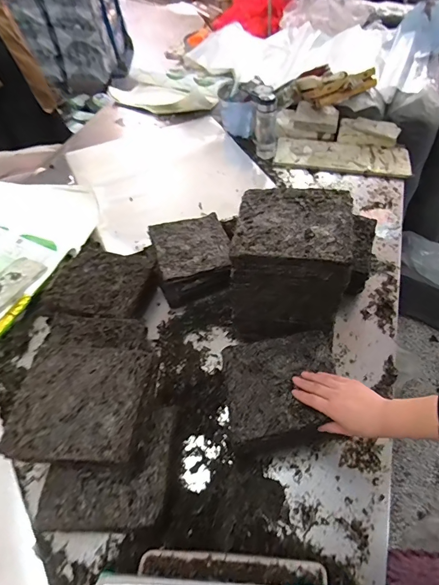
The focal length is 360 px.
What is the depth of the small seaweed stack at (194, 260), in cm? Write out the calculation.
Edge pixels: (185, 219), (202, 297)
Real size ~ 20.2 cm
Size in the image = sqrt((202 - 185)**2 + (297 - 219)**2) = 80 px
Depth = focal length * real size / size in the image = 360 * 20.2 / 80 = 90.9 cm
